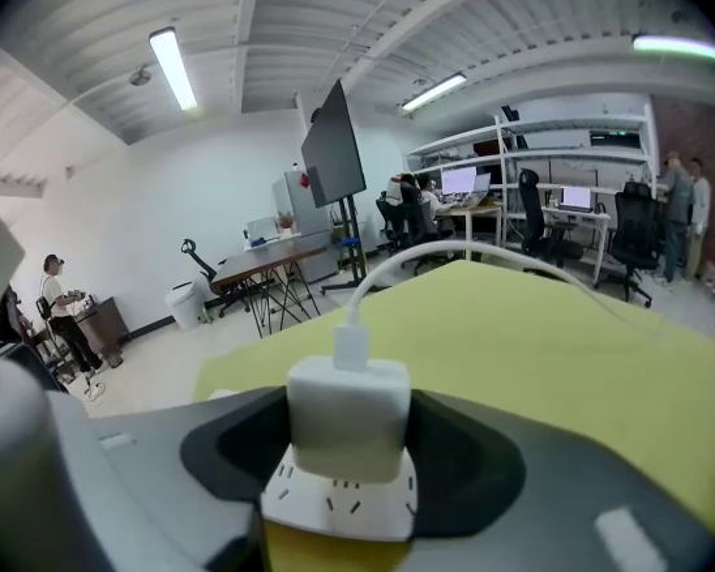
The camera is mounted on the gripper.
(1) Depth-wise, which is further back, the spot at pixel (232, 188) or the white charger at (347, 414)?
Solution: spot at pixel (232, 188)
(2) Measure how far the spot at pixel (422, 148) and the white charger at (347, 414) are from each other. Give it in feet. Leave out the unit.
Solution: 13.2
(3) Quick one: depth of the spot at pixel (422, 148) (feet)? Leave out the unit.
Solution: 9.9
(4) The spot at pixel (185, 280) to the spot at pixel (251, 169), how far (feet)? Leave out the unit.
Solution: 5.9
